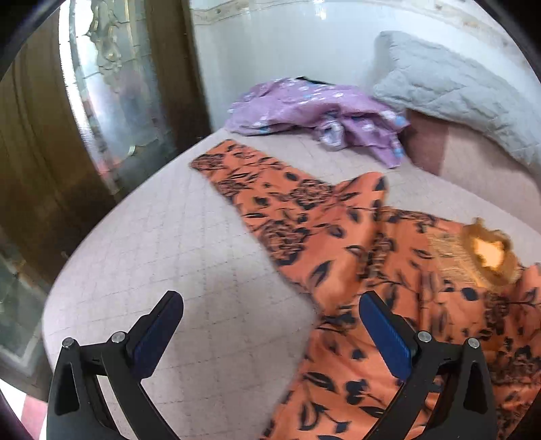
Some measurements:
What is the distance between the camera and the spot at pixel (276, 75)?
68.8 cm
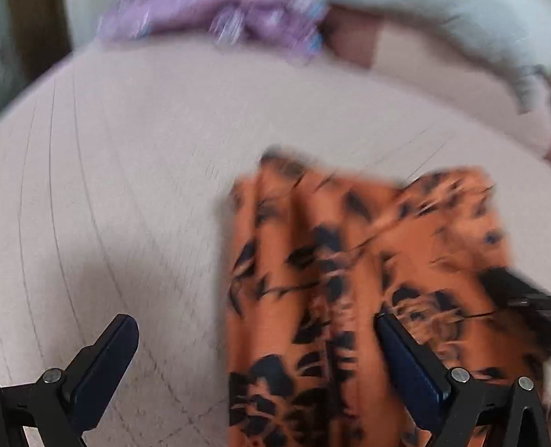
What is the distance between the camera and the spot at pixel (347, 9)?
43.1 cm
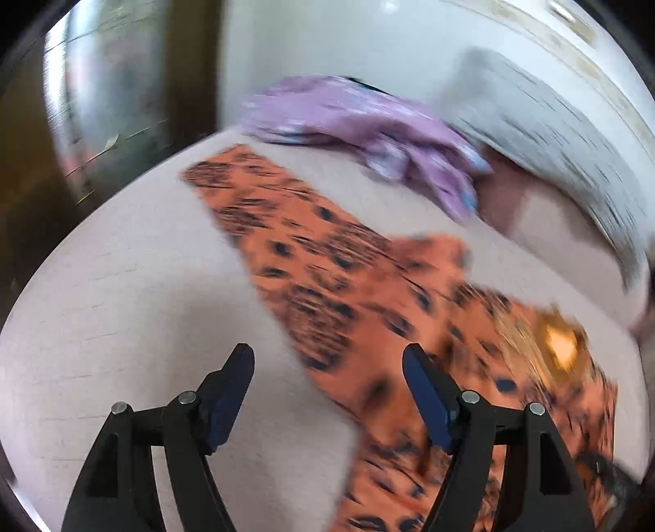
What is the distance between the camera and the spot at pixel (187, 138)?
65.5 cm
